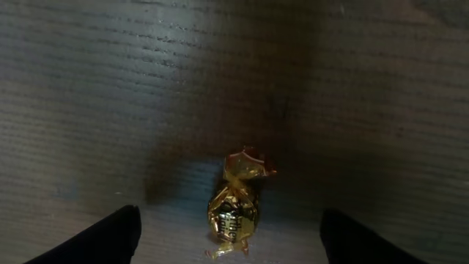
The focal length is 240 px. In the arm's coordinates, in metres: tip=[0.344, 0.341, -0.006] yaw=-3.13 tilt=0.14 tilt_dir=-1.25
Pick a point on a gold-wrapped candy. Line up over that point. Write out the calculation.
Gold-wrapped candy: at (234, 207)
Where the gripper would land: (233, 208)
Offset right in the image ≈ 0.001 m
Offset up in the image ≈ 0.005 m
Image right, in the arm's axes = (cos(yaw), sin(yaw)) = (cos(-3.13), sin(-3.13)) = (-1.000, -0.012)
Image up, in the arm's axes = (-sin(yaw), cos(yaw)) = (0.012, -1.000)
Move = offset right * image right + offset up * image up = 0.001 * (-1.000, -0.012) + 0.005 * (0.012, -1.000) = (-0.001, -0.005) m
New position = tip + move = (0.344, 0.341) + (-0.001, -0.005) = (0.343, 0.336) m
Length of the move = sqrt((-0.001)^2 + (-0.005)^2) = 0.005 m
Already lined up (within 0.02 m)? 0.005 < 0.02, so yes
